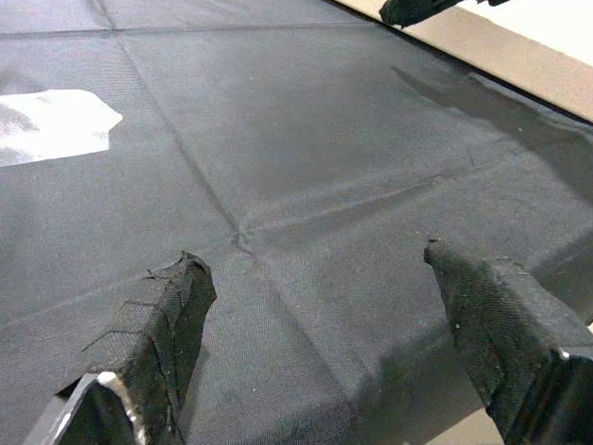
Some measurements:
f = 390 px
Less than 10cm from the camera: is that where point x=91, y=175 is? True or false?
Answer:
False
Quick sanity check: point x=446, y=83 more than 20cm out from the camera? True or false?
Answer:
True
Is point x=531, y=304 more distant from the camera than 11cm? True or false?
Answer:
False
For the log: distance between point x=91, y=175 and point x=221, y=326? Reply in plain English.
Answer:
The Euclidean distance from point x=91, y=175 to point x=221, y=326 measures 10.8cm.
